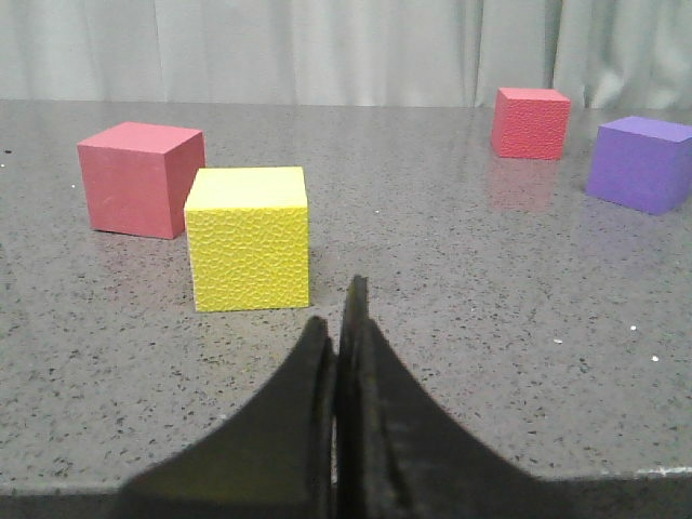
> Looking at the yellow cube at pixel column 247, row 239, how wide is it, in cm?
5.9 centimetres.
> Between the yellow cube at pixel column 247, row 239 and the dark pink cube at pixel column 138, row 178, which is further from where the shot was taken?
The dark pink cube.
